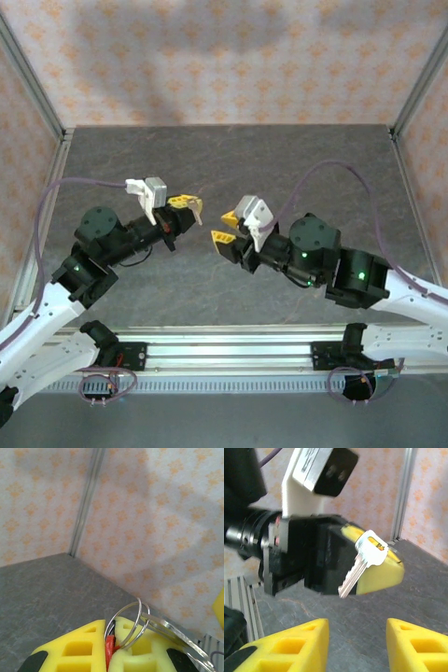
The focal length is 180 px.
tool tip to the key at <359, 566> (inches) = 2.0
